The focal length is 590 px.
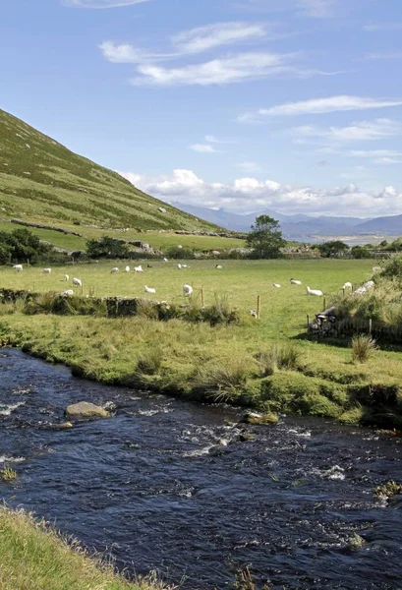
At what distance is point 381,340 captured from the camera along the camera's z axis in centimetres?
2848

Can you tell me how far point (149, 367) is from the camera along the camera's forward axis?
26766 mm

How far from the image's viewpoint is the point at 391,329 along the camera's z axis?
92.9 feet

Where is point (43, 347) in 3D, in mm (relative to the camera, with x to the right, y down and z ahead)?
(-8724, 2917, 32531)

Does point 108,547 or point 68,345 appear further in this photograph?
point 68,345

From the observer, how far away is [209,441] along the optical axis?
758 inches

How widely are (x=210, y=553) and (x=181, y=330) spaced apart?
19252 millimetres

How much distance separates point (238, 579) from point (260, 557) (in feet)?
3.30

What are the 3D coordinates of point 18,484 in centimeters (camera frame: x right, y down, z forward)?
(-487, 504, 1562)

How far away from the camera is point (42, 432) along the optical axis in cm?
1998

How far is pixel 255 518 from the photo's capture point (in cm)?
1401

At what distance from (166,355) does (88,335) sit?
6895mm

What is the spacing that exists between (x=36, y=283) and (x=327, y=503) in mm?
40840

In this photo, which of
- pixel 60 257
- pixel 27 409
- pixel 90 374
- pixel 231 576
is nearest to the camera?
pixel 231 576

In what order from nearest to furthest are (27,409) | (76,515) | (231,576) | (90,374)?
(231,576), (76,515), (27,409), (90,374)

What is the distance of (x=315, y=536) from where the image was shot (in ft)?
43.1

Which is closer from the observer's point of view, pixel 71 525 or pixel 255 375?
pixel 71 525

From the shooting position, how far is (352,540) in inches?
508

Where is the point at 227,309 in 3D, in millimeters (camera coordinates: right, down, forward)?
(1537, 826, 33969)

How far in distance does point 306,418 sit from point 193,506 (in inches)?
308

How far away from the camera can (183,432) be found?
20141 millimetres

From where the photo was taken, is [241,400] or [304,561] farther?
[241,400]

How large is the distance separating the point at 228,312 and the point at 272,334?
4.11 meters
